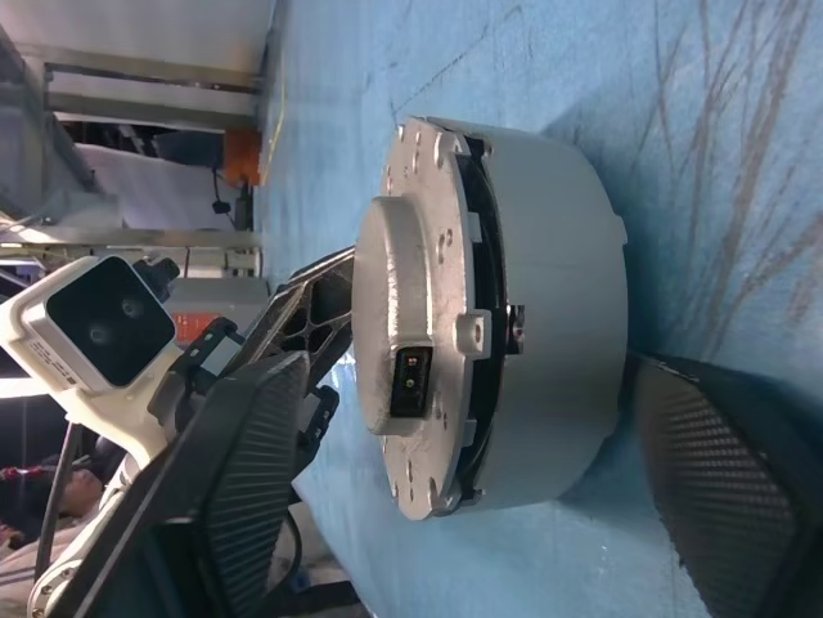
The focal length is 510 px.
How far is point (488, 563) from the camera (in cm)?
16.3
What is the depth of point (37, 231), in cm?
82.3
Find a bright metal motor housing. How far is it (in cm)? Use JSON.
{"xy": [493, 224], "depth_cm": 9.1}
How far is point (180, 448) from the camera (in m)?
0.067
